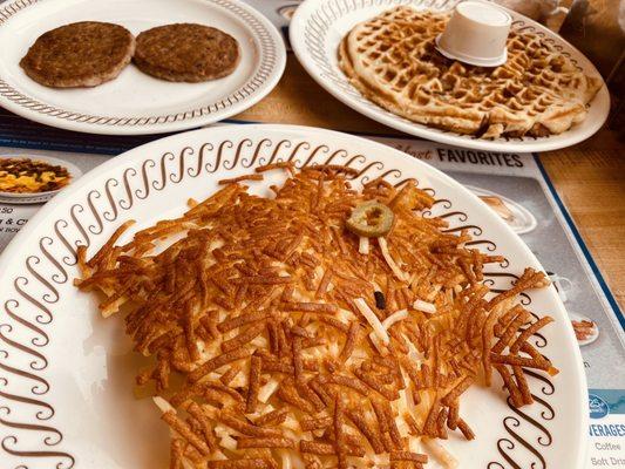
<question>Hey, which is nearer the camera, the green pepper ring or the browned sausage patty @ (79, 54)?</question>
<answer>the green pepper ring</answer>
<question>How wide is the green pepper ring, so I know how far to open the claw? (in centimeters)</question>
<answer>2.5cm</answer>
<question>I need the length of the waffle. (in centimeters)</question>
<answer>18.6cm</answer>
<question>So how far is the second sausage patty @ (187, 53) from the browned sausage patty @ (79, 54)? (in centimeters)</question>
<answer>7.3cm</answer>
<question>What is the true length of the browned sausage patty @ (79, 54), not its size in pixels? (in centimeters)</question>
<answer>7.7cm</answer>
